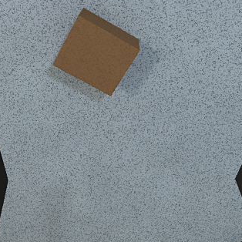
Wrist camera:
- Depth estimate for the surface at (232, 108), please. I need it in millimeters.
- Approx. 434 mm
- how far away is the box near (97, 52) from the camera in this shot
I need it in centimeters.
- Approx. 36 cm
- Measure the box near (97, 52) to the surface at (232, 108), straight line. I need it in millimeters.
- Approx. 190 mm
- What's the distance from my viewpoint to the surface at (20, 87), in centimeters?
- Approx. 43 cm
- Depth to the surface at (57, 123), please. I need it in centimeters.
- Approx. 45 cm
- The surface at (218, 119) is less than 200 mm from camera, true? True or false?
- False
